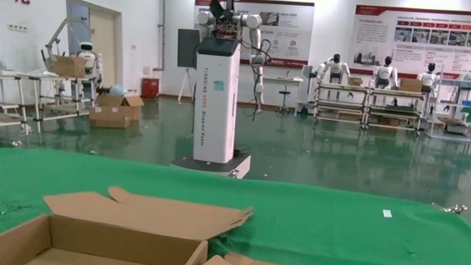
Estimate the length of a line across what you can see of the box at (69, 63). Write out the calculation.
True span: about 29.2 cm
Edges: (69, 76), (70, 56)
Span in pixels = sqrt((70 - 69)^2 + (76 - 56)^2) = 20 px
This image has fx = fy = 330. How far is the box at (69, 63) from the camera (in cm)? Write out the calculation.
Distance = focal length * true span / span in pixels = 330 * 29.2 / 20 = 481.8 cm
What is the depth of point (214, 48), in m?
2.459
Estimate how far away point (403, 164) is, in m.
3.993
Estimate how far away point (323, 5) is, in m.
6.265
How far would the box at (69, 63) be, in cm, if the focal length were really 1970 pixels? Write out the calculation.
Distance = focal length * true span / span in pixels = 1970 * 29.2 / 20 = 2876.2 cm
